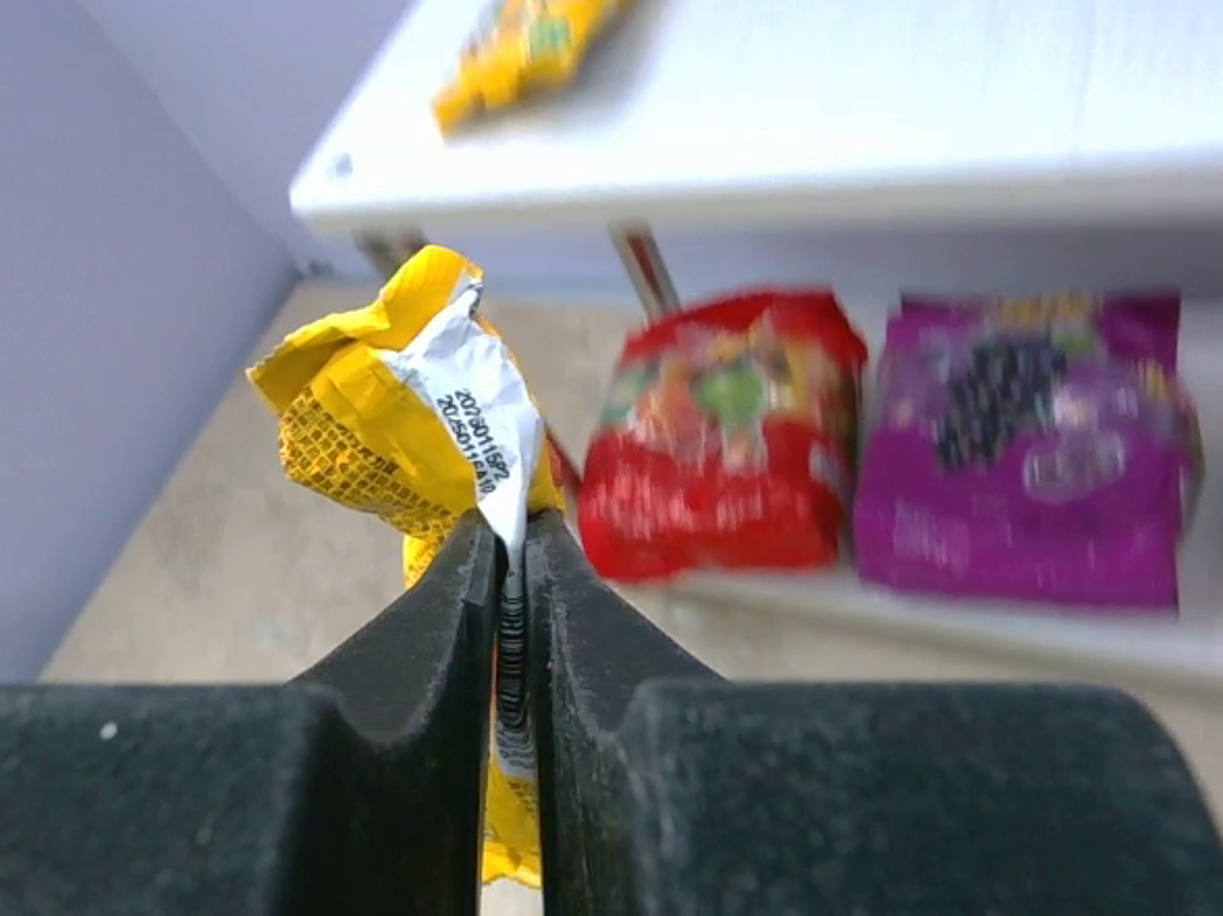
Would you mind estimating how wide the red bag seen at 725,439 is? 13.3 centimeters
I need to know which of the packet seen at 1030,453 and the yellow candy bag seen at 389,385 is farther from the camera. the packet
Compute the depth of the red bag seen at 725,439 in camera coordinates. 45.8 centimeters
